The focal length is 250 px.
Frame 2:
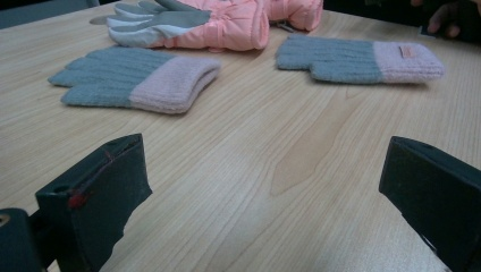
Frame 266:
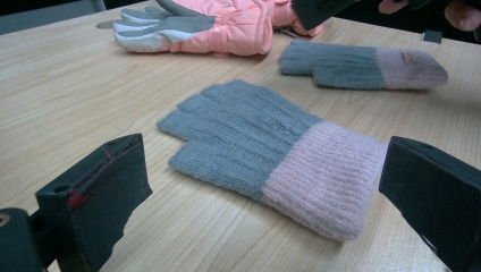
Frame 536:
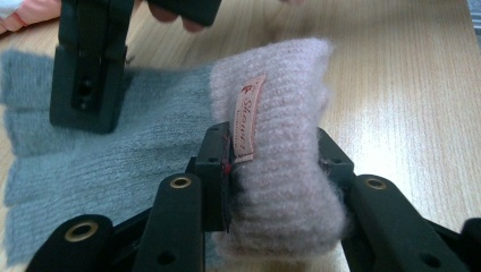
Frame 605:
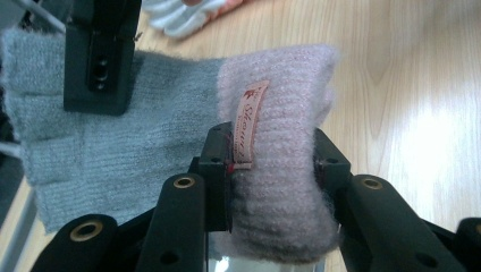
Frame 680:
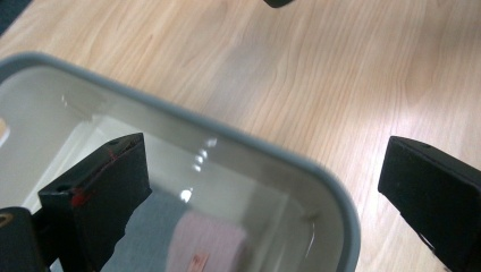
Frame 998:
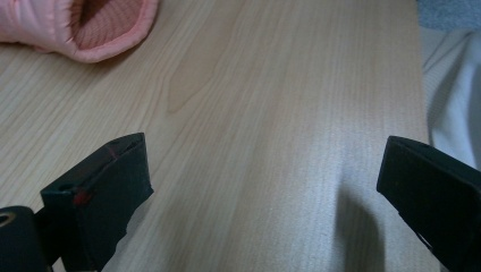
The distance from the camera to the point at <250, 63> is 5.8 inches.
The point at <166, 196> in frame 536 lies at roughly 2.5 inches from the camera.
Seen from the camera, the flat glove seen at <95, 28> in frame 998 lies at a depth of 5.4 inches.
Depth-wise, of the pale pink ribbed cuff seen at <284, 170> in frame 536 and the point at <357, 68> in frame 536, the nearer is the pale pink ribbed cuff seen at <284, 170> in frame 536.
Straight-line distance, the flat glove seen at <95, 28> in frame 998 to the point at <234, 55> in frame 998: 3.1 inches.
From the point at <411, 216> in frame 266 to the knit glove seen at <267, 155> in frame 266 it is 3.6 inches.
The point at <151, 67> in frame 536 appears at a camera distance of 6.7 inches.
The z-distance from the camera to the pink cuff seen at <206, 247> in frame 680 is 6.3 inches.
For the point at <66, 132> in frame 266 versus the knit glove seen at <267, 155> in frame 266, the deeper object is the point at <66, 132> in frame 266.
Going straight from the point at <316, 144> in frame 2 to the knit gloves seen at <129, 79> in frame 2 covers 6.8 inches.
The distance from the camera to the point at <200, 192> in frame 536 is 2.6 inches.
